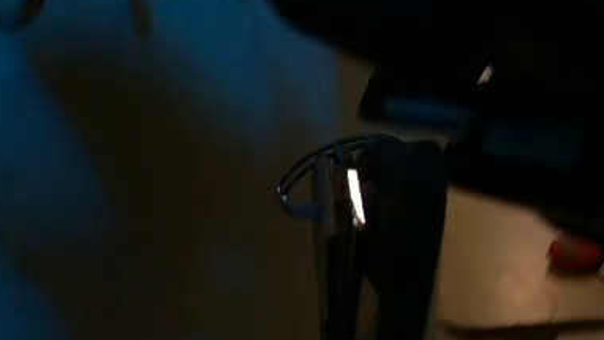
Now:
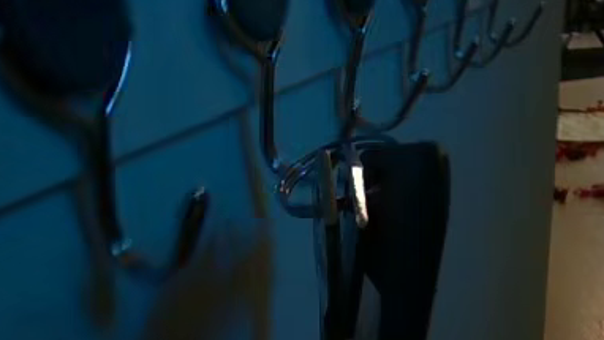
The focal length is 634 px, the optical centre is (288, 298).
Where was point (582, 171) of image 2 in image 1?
hidden
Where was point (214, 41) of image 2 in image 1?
out of view
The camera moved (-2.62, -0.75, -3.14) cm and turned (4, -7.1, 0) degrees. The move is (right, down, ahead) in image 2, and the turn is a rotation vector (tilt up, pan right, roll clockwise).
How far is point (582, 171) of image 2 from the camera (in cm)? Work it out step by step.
In image 1: hidden, so can't triangulate
Depth ≈ 87.4 cm
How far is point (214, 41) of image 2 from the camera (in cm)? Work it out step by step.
In image 1: out of view, so can't triangulate
Depth ≈ 10.6 cm
